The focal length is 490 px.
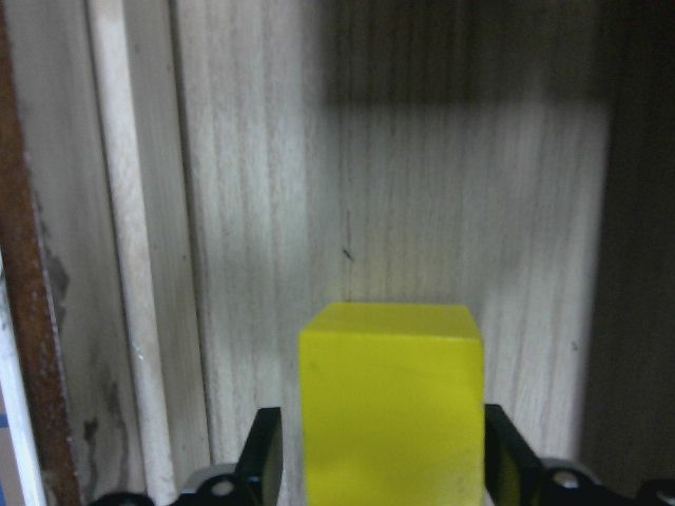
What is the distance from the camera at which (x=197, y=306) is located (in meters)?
0.177

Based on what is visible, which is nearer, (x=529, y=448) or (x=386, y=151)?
(x=529, y=448)

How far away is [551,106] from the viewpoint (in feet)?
0.543

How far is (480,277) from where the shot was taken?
7.06 inches

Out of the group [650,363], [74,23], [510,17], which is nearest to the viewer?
[74,23]

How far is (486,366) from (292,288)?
0.080 metres

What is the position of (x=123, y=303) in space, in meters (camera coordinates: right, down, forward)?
(-0.061, 0.013, 0.137)

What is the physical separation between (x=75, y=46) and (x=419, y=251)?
119 millimetres

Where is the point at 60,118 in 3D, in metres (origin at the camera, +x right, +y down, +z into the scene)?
(-0.062, -0.030, 0.107)

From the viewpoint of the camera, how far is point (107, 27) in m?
0.119

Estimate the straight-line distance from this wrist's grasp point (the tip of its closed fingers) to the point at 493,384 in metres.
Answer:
0.056

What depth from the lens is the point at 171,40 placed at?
0.155 metres

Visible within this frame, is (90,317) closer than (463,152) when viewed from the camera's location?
Yes

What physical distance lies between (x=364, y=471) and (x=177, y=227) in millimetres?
95

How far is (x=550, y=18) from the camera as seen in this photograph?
0.158 metres

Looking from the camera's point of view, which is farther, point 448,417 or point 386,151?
point 386,151

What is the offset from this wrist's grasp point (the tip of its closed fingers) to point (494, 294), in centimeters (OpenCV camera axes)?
(4.5, -4.3, 2.1)

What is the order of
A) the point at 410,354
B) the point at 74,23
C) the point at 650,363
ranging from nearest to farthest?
1. the point at 74,23
2. the point at 410,354
3. the point at 650,363

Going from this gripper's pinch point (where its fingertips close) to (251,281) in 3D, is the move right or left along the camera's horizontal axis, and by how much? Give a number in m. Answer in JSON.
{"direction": "left", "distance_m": 0.044}

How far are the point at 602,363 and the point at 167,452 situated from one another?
0.161 m

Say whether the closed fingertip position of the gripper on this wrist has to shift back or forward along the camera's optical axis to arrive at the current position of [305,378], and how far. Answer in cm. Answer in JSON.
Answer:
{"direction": "back", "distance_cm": 2.2}

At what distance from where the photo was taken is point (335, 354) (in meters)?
0.136

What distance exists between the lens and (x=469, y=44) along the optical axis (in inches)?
6.29

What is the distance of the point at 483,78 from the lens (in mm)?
162

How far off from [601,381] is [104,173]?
0.189 meters

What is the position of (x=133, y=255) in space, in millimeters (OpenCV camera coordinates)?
(-56, 0, 134)

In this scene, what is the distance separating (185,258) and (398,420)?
0.086 m
